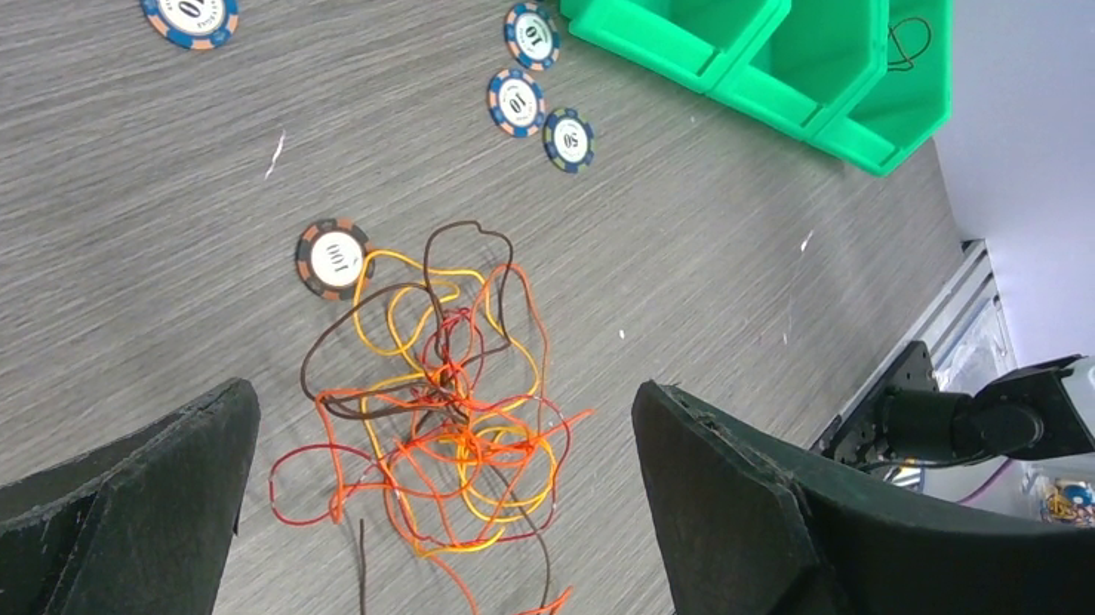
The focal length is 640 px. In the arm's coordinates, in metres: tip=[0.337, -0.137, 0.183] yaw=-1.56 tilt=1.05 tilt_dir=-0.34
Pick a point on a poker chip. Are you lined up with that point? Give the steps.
Poker chip: pixel (190, 3)
Where the gripper would land if it went straight down: (263, 378)
Error right in the image ≈ -0.038 m
Error up in the image ≈ 0.165 m
Image right, in the arm's axes = (cos(yaw), sin(yaw)) = (cos(-1.56), sin(-1.56)) = (0.011, -1.000)
Image up, in the arm's axes = (-sin(yaw), cos(yaw)) = (1.000, 0.011)
Move = error right · image right + error up · image up = -0.038 · (0.011, -1.000) + 0.165 · (1.000, 0.011) = (0.165, 0.040) m
New position = tip + move = (0.337, -0.137) + (0.165, 0.040) = (0.502, -0.097) m
Distance to move = √(0.165² + 0.040²) = 0.170 m
Lined up (within 0.02 m)? 0.170 ≥ 0.02, so no
